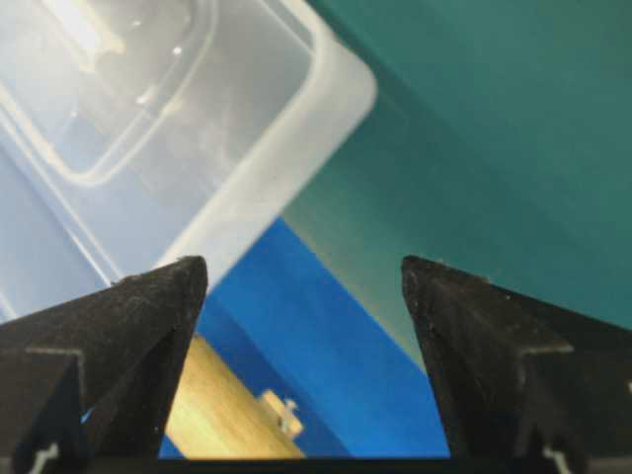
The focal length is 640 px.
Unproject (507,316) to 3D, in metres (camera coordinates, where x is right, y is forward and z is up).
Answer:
(0.032, 0.104, -0.011)

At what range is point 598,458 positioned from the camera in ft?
0.253

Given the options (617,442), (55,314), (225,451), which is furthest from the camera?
(225,451)

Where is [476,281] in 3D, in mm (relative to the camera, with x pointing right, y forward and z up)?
(32, 126, -7)

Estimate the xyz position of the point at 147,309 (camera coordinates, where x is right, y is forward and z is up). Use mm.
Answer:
(-30, 118, -12)

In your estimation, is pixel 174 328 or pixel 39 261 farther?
pixel 39 261

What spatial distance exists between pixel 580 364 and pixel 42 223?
0.361 m

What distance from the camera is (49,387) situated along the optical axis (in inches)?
3.23

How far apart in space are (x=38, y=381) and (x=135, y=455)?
0.129ft

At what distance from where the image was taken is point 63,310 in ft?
0.358

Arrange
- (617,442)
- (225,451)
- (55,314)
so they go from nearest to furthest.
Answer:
(617,442)
(55,314)
(225,451)

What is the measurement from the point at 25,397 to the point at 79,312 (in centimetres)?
2.9

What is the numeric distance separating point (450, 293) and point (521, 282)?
20.5 cm

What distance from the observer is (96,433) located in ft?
0.379

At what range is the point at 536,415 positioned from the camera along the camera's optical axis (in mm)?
87

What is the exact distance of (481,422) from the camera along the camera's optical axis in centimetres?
11.8

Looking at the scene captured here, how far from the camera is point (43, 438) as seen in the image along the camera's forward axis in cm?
8.2

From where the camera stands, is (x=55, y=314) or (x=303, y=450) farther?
(x=303, y=450)

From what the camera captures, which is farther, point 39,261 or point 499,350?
point 39,261

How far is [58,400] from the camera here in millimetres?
85

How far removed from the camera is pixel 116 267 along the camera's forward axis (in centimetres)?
37.5

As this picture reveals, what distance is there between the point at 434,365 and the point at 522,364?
0.047m
